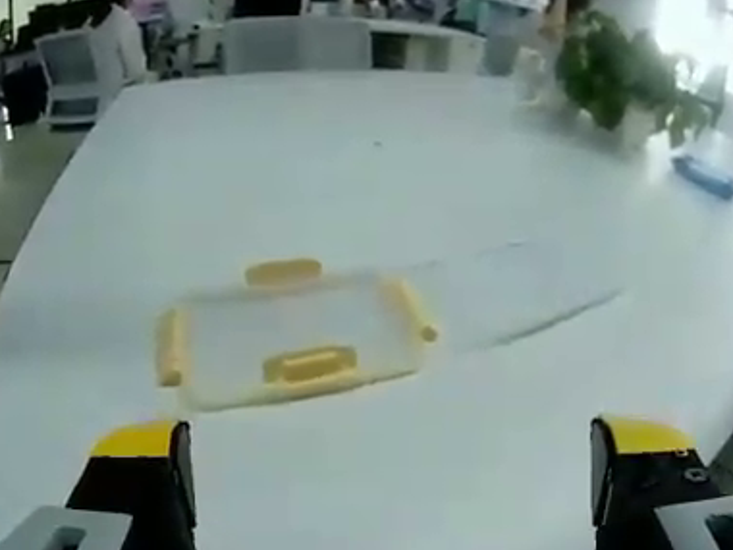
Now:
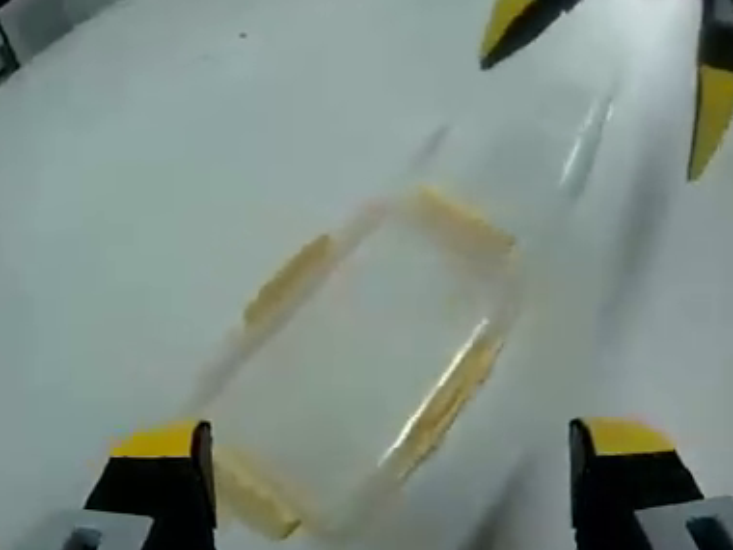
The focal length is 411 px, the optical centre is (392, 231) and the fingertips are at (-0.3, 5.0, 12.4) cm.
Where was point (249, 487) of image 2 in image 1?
[174, 358]
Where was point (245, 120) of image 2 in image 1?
[343, 193]
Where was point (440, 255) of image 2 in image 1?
[380, 318]
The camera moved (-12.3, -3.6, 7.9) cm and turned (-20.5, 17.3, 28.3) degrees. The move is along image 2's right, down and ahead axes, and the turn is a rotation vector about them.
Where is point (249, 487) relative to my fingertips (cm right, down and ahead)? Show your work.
Same point in image 1: (174, 358)
Lens distortion: significant, but it mostly cancels in the depth
Corrected for the turn = (174, 358) rotated by (20.5, -17.3, -28.3) degrees = (85, 350)
Shift in x = 85 - 249 = -164 px
Pixels from centre = 85 - 392 = -307 px
Depth = (focal length × move right - pixels from centre × move ahead) / shift = (411 × (-12.3) - (-307) × 7.9) / (-164) = (-5055.3 - (-2425.3)) / (-164) = -2630 / (-164) = 16.0 cm
Right of the camera ≈ -6.9 cm
Down from the camera ≈ 12.3 cm
From the fingertips = (right, down, depth) - fingertips = (-6.9, 12.3, 16.0) - (-0.3, 5.0, 12.4) = (-6.6, 7.3, 3.6) cm
Is that point where the fingertips would close? no
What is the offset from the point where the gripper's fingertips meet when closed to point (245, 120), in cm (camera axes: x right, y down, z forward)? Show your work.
Same point in image 1: (343, 193)
Lens distortion: too large to triangulate
Depth by eye ≈ 31.8 cm
Right of the camera ≈ -12.2 cm
Down from the camera ≈ -9.3 cm
From the fingertips = (right, down, depth) - fingertips = (-12.2, -9.3, 31.8) - (-0.3, 5.0, 12.4) = (-11.9, -14.3, 19.4) cm
Is that point where the fingertips would close? no
